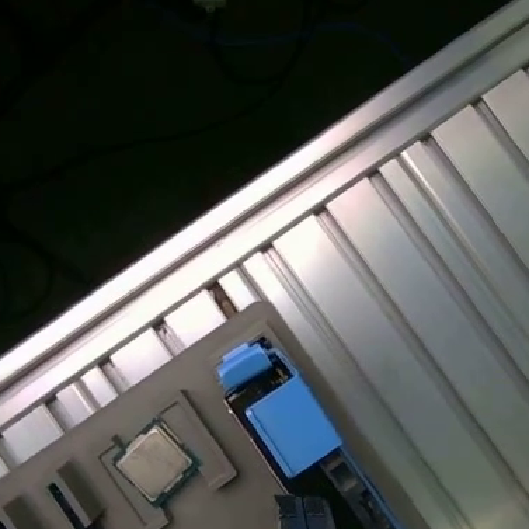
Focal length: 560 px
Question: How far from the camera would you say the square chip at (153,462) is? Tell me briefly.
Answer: Looking through the camera, the square chip at (153,462) is about 31.1 cm away.

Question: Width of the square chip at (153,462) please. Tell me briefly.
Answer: The square chip at (153,462) is roughly 3.6 cm across.

